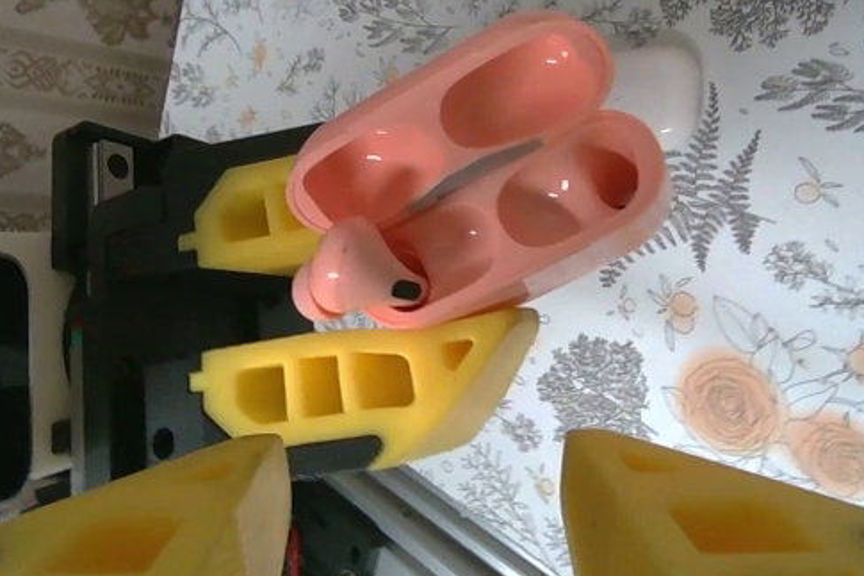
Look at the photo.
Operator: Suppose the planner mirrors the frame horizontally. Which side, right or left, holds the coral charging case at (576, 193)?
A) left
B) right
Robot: A
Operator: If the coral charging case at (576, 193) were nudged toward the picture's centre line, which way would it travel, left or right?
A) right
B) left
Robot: B
